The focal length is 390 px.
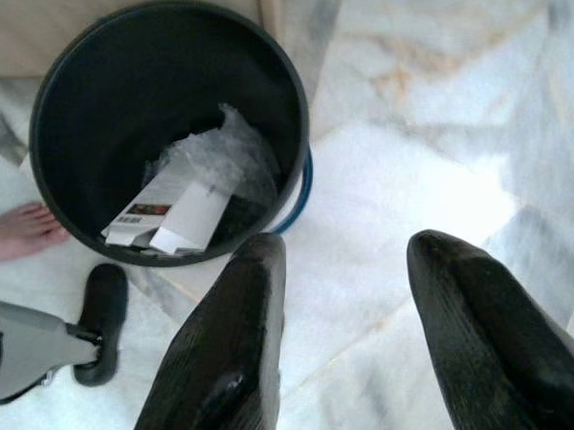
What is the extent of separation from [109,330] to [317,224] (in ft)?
1.22

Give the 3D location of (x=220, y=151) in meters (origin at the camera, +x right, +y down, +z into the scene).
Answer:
(-0.095, -0.091, 0.555)

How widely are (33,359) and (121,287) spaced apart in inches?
8.58

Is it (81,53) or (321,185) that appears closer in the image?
(81,53)

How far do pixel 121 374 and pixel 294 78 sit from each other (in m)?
0.54

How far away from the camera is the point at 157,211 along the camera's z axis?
453 mm

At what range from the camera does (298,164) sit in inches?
15.16

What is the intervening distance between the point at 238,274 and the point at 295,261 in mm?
579

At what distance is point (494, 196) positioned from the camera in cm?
65.7

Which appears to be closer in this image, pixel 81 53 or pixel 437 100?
pixel 81 53

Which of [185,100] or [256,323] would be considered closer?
[256,323]

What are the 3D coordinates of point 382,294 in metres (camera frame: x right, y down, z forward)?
(0.158, 0.132, 0.638)

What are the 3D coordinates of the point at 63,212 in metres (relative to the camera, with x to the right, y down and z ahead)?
(-0.225, -0.002, 0.391)

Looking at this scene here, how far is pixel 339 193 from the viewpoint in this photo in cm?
66.1

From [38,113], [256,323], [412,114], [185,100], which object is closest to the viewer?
[256,323]

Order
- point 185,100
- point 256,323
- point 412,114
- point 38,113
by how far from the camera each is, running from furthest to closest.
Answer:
point 412,114 → point 185,100 → point 38,113 → point 256,323

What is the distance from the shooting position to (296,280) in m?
0.64

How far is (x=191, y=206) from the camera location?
1.582 feet

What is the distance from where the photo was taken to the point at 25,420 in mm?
621

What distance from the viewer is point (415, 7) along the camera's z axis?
694mm

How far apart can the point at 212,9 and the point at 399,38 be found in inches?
16.34

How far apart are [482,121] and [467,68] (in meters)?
0.10

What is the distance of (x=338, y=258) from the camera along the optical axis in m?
0.65
